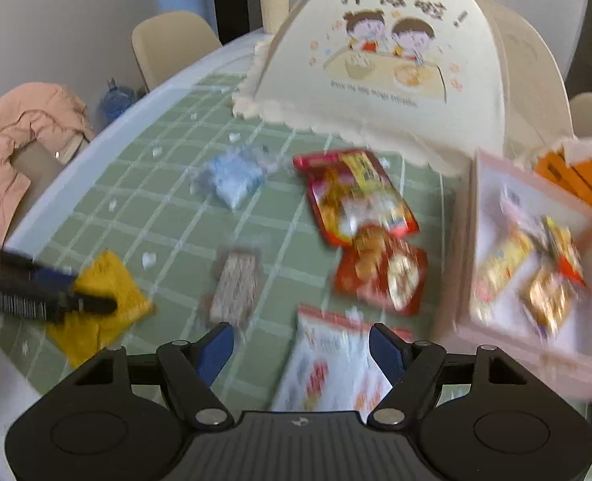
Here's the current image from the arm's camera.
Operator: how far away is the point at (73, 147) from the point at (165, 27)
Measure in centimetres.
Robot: approx. 52.9 centimetres
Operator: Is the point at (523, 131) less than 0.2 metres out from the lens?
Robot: no
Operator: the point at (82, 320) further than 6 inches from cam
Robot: yes
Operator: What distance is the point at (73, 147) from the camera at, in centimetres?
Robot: approx. 75.7 centimetres
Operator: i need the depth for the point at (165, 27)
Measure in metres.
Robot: approx. 0.808 metres
